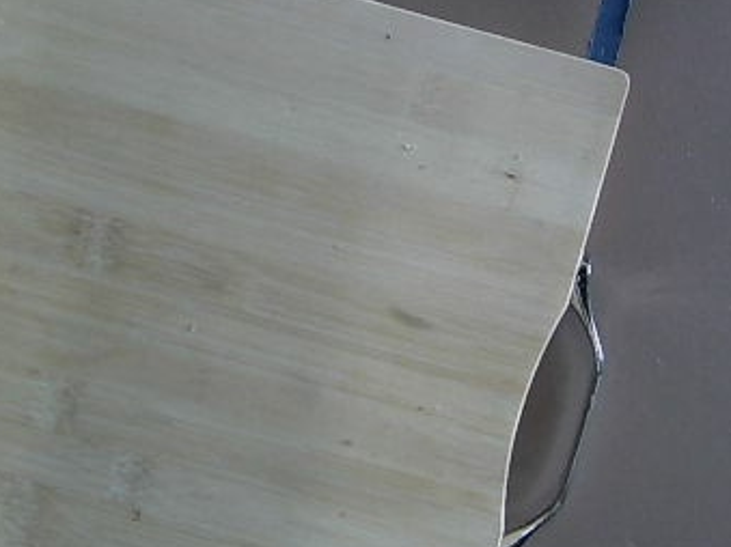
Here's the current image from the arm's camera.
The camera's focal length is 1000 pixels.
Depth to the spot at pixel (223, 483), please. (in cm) Approx. 36 centimetres
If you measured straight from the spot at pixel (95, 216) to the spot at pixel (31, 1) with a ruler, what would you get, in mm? Approx. 75 millimetres
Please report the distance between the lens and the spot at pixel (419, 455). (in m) Approx. 0.35 metres
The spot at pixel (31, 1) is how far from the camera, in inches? Approx. 13 inches
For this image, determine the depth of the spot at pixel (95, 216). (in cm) Approx. 35 centimetres
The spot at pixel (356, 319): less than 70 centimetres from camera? Yes
